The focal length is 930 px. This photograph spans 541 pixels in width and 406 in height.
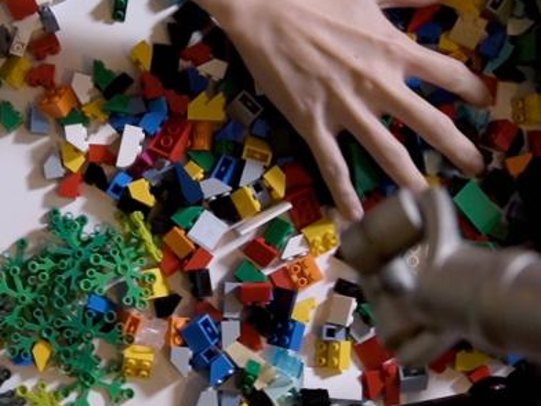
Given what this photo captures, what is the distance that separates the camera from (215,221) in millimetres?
692

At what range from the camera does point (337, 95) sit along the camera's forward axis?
2.28 ft

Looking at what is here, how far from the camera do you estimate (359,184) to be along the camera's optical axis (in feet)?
2.34

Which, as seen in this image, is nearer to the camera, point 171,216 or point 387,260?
point 387,260

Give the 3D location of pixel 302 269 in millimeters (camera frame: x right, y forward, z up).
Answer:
(24, 700, -50)

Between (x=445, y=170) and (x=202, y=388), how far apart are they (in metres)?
0.25

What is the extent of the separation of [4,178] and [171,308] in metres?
0.16

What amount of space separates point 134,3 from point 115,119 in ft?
0.31

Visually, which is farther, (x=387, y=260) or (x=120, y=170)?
(x=120, y=170)

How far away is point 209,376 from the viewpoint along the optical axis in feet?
2.24

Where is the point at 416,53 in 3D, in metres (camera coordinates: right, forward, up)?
(0.11, 0.71, 0.11)

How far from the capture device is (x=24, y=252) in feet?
2.24

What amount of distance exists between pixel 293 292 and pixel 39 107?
235 mm

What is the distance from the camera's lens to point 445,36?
0.75m

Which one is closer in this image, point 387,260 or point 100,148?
point 387,260

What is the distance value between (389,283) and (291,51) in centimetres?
39

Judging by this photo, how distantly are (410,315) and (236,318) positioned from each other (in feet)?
1.28

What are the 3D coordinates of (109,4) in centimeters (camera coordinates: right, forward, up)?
(-12, 72, 15)

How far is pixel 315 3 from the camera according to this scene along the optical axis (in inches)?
27.4

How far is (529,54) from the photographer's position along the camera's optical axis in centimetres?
74

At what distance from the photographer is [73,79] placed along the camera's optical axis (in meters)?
0.70
